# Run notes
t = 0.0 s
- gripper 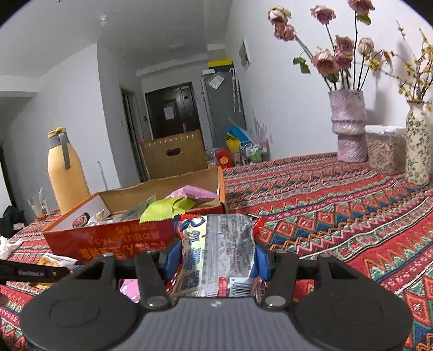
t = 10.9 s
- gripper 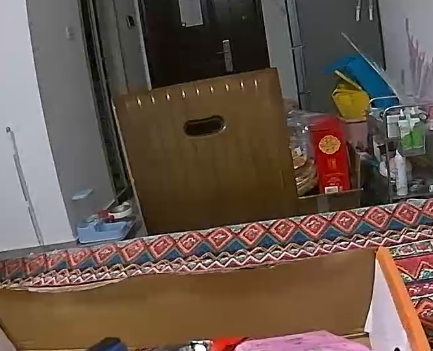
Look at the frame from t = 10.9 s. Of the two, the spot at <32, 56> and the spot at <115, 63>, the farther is the spot at <115, 63>.
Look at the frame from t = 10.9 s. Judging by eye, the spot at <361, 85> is 2.5 meters from the camera.
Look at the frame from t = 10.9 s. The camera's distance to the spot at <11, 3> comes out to 2.5 meters.
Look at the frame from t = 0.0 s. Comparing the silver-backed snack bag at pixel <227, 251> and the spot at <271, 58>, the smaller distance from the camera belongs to the silver-backed snack bag at pixel <227, 251>.
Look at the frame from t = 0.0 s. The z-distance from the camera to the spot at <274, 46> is 1.1 meters.
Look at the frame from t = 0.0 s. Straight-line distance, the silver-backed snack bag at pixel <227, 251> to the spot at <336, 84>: 0.6 meters.
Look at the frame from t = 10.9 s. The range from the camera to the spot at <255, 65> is 4.6 meters.
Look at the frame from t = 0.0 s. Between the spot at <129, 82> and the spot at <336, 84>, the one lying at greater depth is the spot at <129, 82>.
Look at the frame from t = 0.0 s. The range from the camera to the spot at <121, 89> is 3.0 meters.
